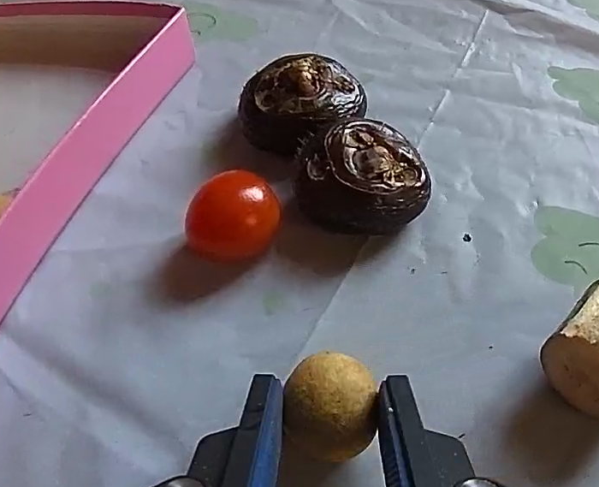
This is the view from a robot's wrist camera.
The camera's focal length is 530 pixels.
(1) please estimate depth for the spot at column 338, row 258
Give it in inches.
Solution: Maybe 6.6 inches.
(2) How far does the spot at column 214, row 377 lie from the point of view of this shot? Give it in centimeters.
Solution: 14.6 centimeters.
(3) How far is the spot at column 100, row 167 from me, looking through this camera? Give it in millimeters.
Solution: Estimated at 197 millimeters.
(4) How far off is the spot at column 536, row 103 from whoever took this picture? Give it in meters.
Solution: It's 0.205 meters away.
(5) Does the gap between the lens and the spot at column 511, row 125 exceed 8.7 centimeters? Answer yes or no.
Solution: yes
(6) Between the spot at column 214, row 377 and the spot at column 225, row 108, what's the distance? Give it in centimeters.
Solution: About 12.2 centimeters apart.
